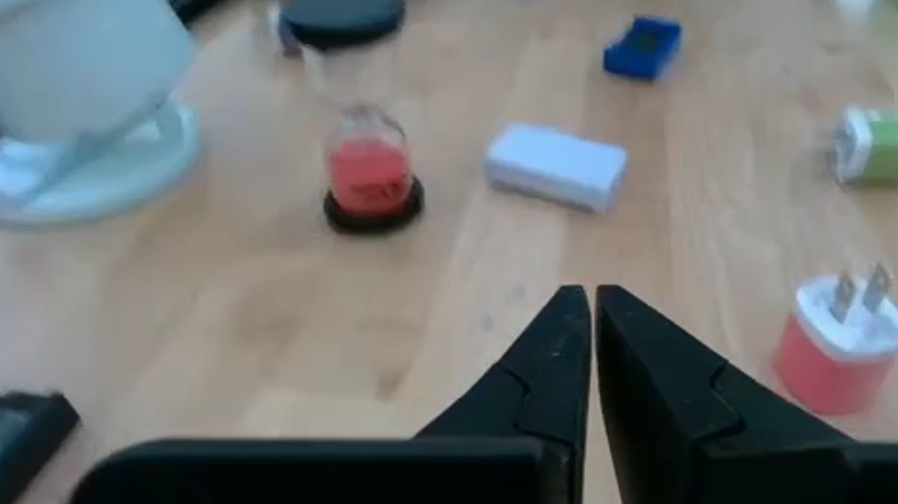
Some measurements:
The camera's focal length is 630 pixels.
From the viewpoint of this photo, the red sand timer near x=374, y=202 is 269 millimeters away.
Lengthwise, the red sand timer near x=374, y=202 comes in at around 54 millimeters.
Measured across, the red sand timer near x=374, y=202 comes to 34 millimeters.
